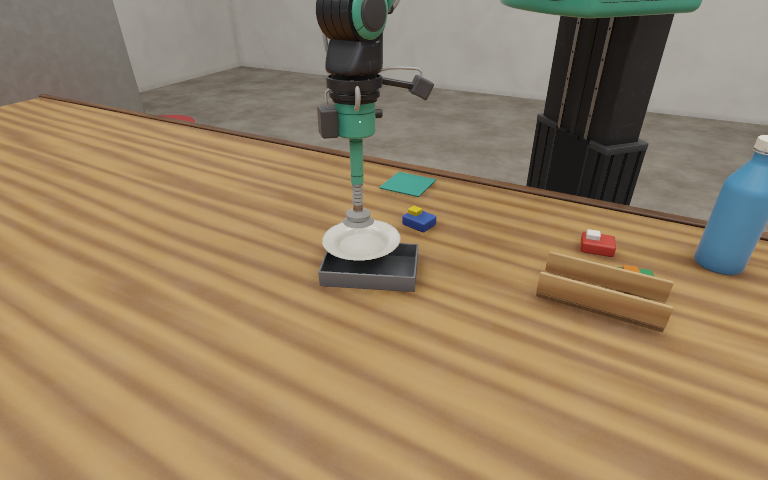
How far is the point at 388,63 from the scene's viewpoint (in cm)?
530.8

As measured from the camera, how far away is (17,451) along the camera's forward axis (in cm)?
45.2

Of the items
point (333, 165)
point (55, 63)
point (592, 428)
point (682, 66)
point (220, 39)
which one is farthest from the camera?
point (220, 39)

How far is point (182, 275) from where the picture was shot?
2.295 feet

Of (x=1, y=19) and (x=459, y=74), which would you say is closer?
(x=1, y=19)

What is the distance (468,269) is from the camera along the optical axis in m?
0.703

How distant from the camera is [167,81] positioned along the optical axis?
5443 mm

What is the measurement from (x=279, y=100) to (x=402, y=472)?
4.818 m

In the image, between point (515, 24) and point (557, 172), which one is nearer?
point (557, 172)

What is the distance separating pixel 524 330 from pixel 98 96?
10.391ft

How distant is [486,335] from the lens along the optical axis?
58.1 centimetres

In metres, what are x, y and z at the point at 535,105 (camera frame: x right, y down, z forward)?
(1.496, -1.329, 4.518)

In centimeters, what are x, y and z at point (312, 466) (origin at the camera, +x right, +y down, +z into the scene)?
(-6.8, 21.5, 43.4)

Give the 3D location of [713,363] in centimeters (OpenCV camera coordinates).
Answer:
(38.6, 14.5, 53.6)

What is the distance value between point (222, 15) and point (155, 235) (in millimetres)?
6099

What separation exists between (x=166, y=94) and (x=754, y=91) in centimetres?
568.0

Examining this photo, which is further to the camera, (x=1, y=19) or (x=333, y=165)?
(x=1, y=19)

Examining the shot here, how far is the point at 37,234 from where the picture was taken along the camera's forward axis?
2.659ft

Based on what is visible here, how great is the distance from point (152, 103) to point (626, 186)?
16.160ft

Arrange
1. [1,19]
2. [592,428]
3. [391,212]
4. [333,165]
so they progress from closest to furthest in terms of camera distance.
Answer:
[592,428]
[391,212]
[333,165]
[1,19]

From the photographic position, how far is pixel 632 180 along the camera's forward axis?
1.066m

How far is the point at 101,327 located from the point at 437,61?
4.975 meters

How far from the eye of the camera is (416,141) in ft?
12.094
